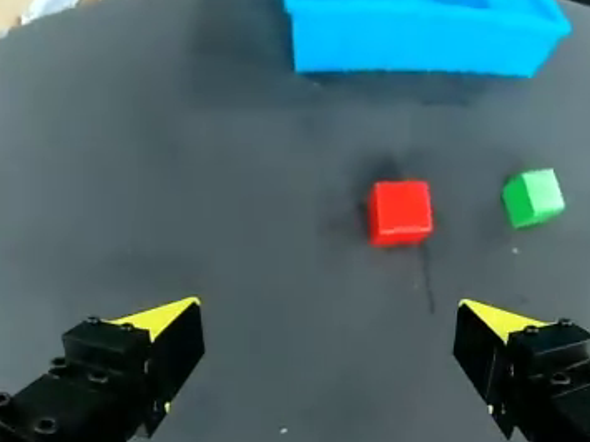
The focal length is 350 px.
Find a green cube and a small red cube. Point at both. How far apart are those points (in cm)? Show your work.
Green cube: at (534, 200), depth ≈ 20.1 cm
Small red cube: at (401, 205), depth ≈ 19.3 cm
Offset across the image ≈ 9.3 cm
Depth offset = 20.1 − 19.3 = 0.8 cm
Total distance = √(offset across the image² + depth offset²) = √(9.3² + 0.8²) = 9.3 cm
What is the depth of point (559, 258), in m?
0.214
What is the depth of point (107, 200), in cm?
20.9
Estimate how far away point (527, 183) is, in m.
0.205
